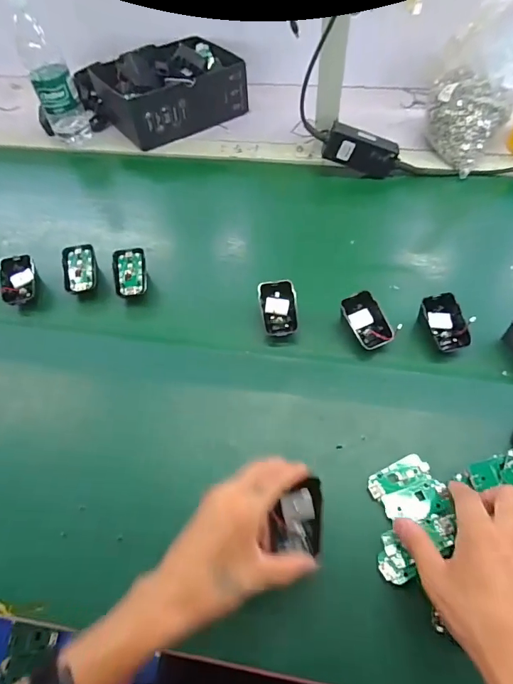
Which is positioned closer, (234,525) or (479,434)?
(234,525)

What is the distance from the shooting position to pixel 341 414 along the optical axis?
453 millimetres

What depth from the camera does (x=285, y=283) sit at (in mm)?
510

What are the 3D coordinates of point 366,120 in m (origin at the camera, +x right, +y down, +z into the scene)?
(0.211, -0.423, 0.777)

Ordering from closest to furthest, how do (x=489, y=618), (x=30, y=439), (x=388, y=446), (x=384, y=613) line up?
(x=489, y=618)
(x=384, y=613)
(x=388, y=446)
(x=30, y=439)

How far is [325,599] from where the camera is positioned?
37.4 centimetres

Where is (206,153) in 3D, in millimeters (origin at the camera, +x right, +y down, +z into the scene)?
(-92, -345, 745)

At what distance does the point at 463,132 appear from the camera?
65.2cm

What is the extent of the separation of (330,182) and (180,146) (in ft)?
0.939

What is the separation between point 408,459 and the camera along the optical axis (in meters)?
0.417

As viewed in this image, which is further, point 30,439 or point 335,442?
point 30,439

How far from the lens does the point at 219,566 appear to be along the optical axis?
0.292 meters

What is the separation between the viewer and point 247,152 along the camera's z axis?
732mm

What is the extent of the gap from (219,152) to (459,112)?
0.402 m

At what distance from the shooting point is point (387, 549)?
14.66 inches

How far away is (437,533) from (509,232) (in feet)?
1.930

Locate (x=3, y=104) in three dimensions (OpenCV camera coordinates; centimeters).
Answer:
(-59.2, -55.7, 95.3)

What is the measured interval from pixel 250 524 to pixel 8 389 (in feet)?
1.143

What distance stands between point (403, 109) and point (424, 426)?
65.9 centimetres

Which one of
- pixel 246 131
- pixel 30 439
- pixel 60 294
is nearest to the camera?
pixel 30 439

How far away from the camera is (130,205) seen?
94.1cm

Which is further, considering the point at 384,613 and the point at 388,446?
the point at 388,446

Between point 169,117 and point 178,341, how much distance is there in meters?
0.426
